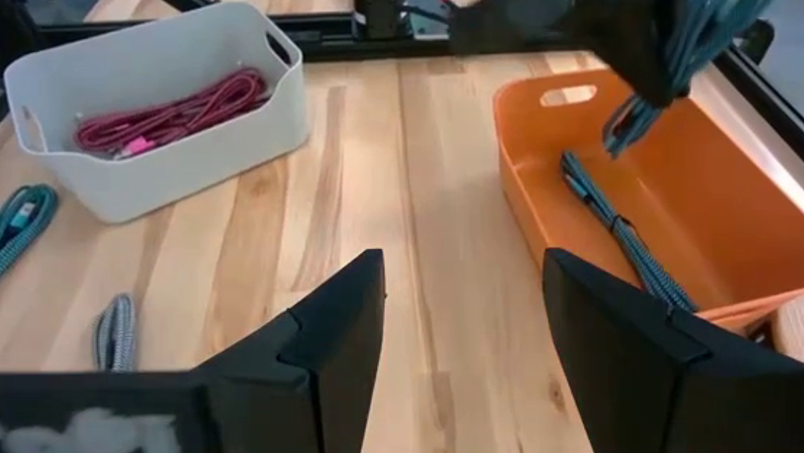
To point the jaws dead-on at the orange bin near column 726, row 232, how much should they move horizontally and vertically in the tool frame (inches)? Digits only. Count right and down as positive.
(7.5, 3.2)

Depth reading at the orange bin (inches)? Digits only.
12.5

